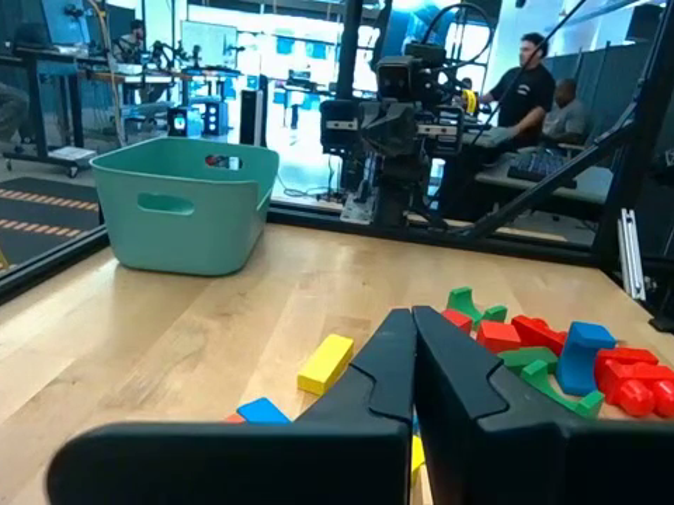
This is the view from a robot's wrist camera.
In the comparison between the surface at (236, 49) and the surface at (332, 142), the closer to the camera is the surface at (332, 142).
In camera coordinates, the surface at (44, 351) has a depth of 38 centimeters.
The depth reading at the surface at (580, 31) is 340 centimeters.
